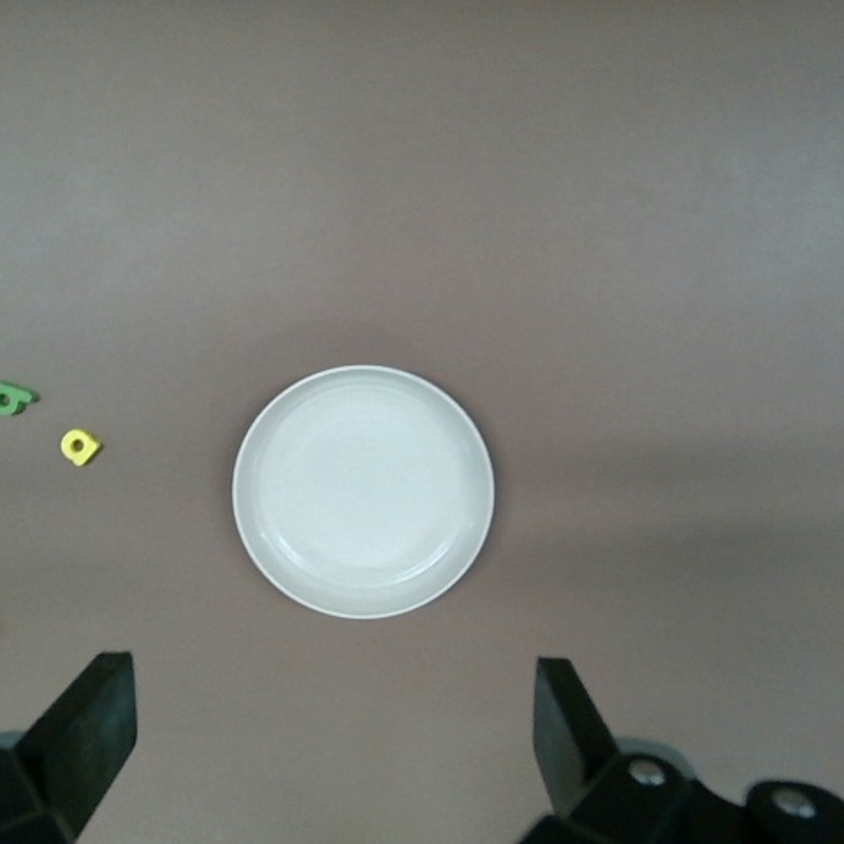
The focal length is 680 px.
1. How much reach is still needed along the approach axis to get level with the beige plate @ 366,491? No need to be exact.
about 37 cm
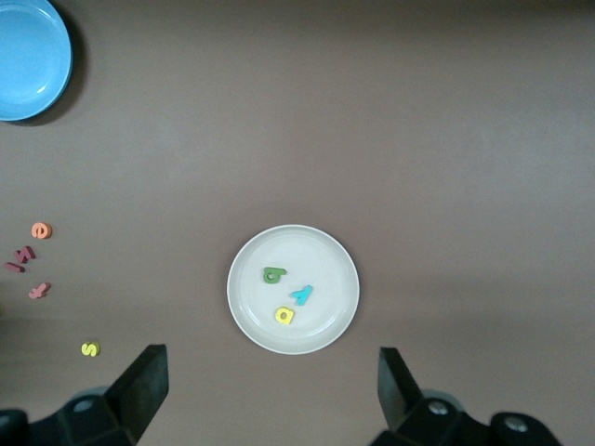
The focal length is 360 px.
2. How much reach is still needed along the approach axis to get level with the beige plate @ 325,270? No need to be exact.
about 39 cm
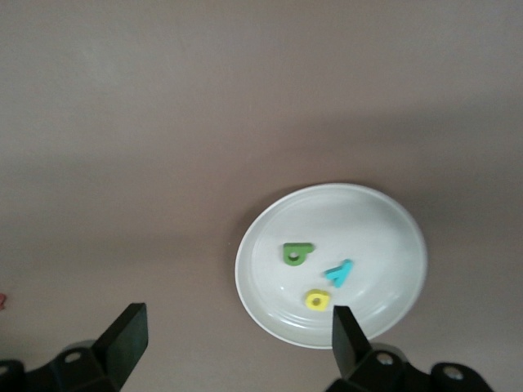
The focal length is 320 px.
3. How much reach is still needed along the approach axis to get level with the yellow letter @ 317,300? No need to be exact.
about 19 cm
